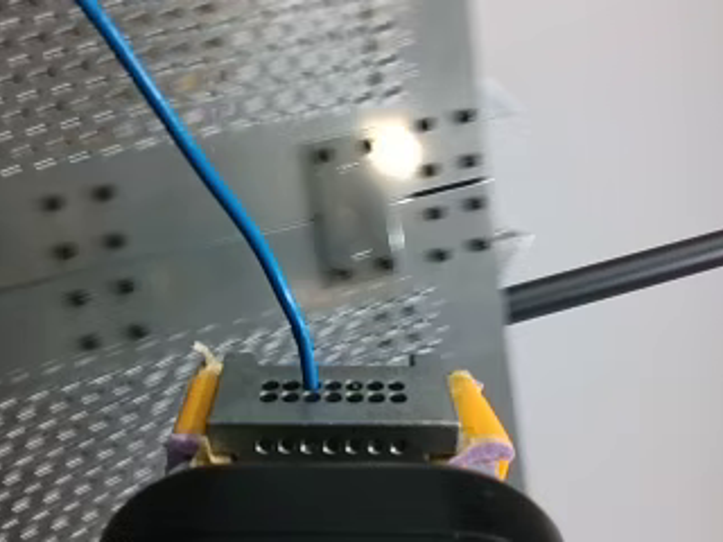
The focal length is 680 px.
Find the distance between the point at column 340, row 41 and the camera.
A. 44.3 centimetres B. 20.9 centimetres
A. 44.3 centimetres
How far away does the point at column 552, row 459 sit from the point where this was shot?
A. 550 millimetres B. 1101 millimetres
A. 550 millimetres
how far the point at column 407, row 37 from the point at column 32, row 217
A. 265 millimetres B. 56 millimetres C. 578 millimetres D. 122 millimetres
A. 265 millimetres
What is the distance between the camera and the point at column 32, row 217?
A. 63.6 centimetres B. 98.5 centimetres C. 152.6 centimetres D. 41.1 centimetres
D. 41.1 centimetres
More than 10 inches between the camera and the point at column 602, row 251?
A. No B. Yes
B. Yes
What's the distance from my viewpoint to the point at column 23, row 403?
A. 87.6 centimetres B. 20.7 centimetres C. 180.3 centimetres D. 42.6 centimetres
D. 42.6 centimetres
